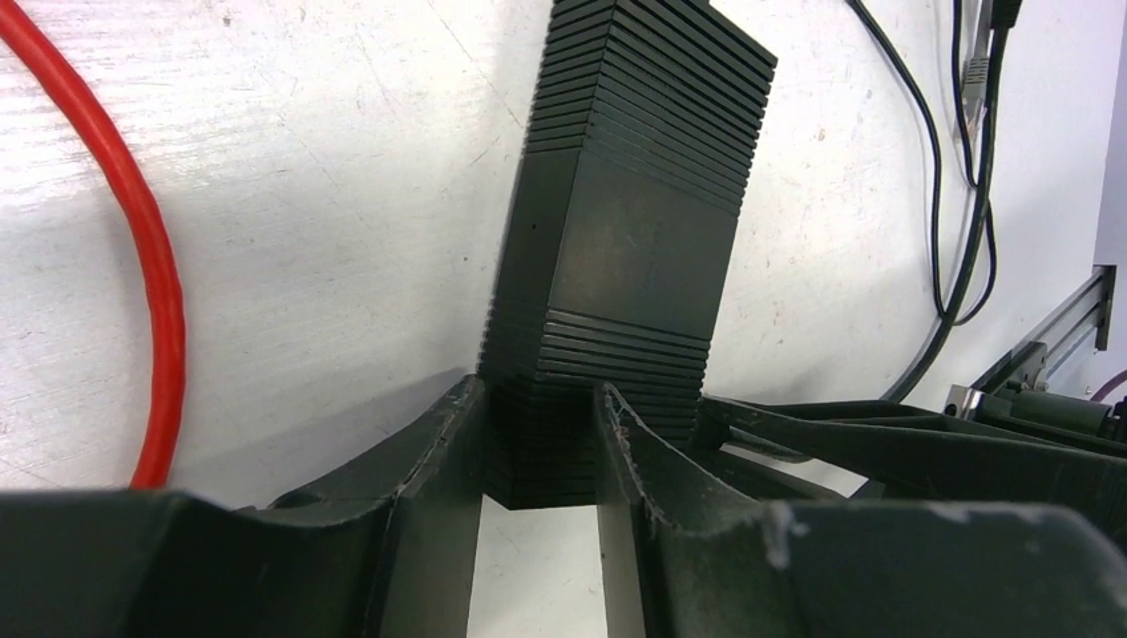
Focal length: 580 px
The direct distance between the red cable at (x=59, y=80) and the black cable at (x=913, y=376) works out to 38.2 centimeters.
